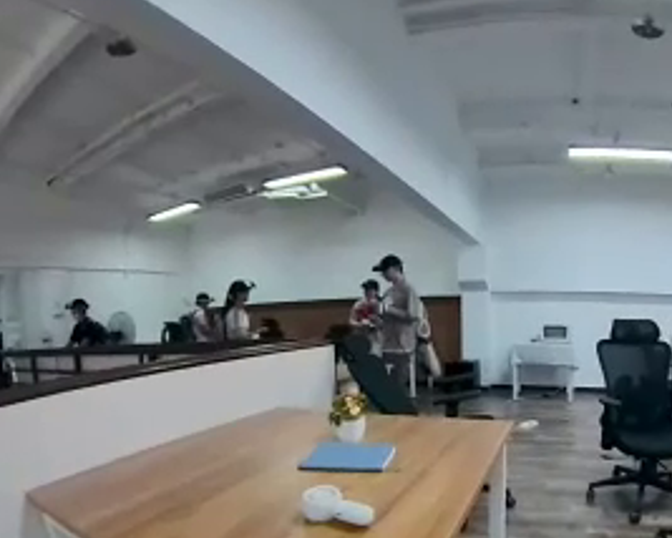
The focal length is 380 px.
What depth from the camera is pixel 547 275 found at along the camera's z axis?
4.660m

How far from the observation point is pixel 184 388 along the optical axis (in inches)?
53.14

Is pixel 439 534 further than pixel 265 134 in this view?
No

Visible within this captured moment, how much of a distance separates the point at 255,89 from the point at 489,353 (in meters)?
4.396

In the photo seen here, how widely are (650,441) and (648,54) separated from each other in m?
3.283

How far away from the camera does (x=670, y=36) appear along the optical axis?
87.10 inches

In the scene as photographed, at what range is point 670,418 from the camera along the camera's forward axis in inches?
60.79

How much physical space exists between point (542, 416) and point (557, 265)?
2.198m

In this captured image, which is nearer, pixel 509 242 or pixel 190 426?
pixel 190 426

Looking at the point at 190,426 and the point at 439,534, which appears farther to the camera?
the point at 190,426

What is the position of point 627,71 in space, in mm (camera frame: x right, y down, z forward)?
(2417, -2070, 2830)

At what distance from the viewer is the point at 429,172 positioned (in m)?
3.497

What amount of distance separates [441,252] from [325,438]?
4877 millimetres

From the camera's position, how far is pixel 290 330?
6.741 m

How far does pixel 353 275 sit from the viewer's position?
20.962ft

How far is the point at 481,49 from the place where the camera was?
3253 mm

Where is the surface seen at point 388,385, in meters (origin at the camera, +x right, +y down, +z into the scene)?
(0.278, 0.671, 2.184)

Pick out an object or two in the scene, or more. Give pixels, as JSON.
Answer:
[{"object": "distant people", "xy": [388, 305]}]
